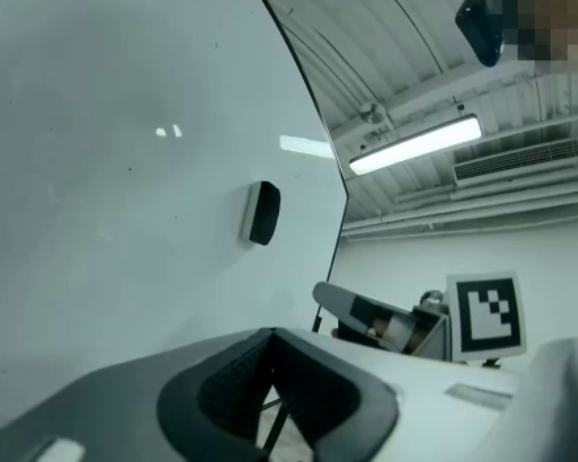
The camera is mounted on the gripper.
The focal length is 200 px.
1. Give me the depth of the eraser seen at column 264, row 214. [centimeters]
Roughly 34.4 centimetres from the viewpoint.
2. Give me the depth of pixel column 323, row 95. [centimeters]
Roughly 155.2 centimetres from the viewpoint.
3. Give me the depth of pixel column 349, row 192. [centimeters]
Roughly 261.2 centimetres from the viewpoint.
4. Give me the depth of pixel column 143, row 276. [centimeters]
Roughly 18.9 centimetres from the viewpoint.
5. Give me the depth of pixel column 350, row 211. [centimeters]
Roughly 299.6 centimetres from the viewpoint.
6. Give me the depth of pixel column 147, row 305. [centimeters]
Roughly 19.2 centimetres from the viewpoint.
